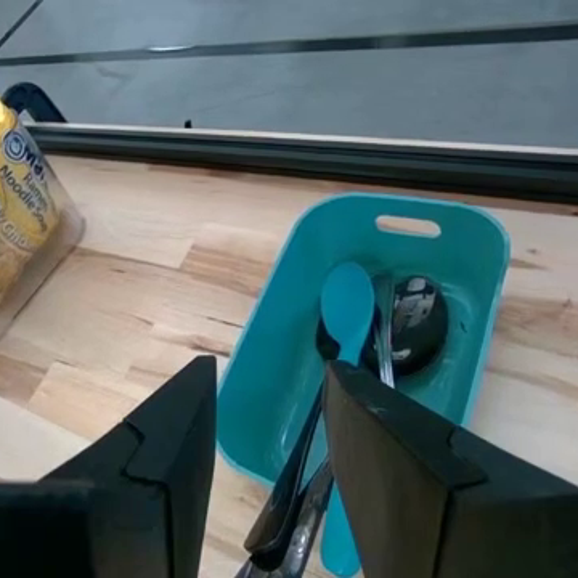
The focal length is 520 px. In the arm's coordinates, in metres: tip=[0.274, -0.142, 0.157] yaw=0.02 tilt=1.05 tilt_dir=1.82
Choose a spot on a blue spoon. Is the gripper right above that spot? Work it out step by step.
Blue spoon: pixel (345, 297)
Going straight down, the gripper lands at: (382, 544)
Error right in the picture ≈ 0.003 m
Error up in the picture ≈ 0.122 m
Picture right, in the arm's axes = (cos(yaw), sin(yaw)) = (cos(0.02), sin(0.02)) = (1.000, 0.020)
Picture up, in the arm's axes = (-sin(yaw), cos(yaw)) = (-0.020, 1.000)
Move = error right × picture right + error up × picture up = 0.003 × (1.000, 0.020) + 0.122 × (-0.020, 1.000) = (0.001, 0.122) m
New position = tip + move = (0.274, -0.142) + (0.001, 0.122) = (0.275, -0.020) m
Distance to move = √(0.001² + 0.122²) = 0.122 m
Lined up (within 0.02 m)? 0.122 ≥ 0.02, so no
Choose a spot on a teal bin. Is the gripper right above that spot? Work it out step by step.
Teal bin: pixel (407, 235)
Going straight down, the gripper lands at: (382, 544)
Error right in the picture ≈ 0.043 m
Error up in the picture ≈ 0.142 m
Picture right, in the arm's axes = (cos(yaw), sin(yaw)) = (cos(0.02), sin(0.02)) = (1.000, 0.020)
Picture up, in the arm's axes = (-sin(yaw), cos(yaw)) = (-0.020, 1.000)
Move = error right × picture right + error up × picture up = 0.043 × (1.000, 0.020) + 0.142 × (-0.020, 1.000) = (0.040, 0.143) m
New position = tip + move = (0.274, -0.142) + (0.040, 0.143) = (0.314, 0.001) m
Distance to move = √(0.040² + 0.143²) = 0.148 m
Lined up (within 0.02 m)? 0.148 ≥ 0.02, so no
